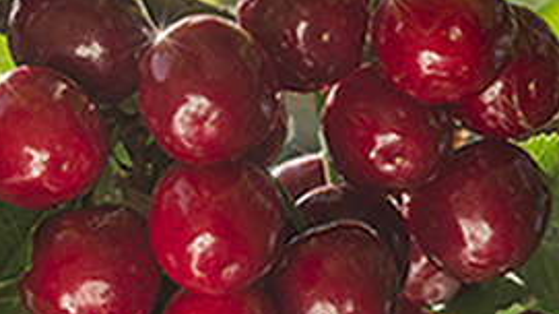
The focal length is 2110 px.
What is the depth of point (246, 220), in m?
0.319
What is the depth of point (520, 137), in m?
0.343
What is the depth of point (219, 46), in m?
0.316
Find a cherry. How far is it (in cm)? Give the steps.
Location: (207, 91)
Opposite edges: (182, 19), (229, 158)
Apparent size = sqrt((229 - 182)^2 + (158 - 19)^2) = 147 px
Physical size: about 2.2 cm
Depth = focal length * physical size / apparent size = 2110 * 2.2 / 147 = 31.6 cm
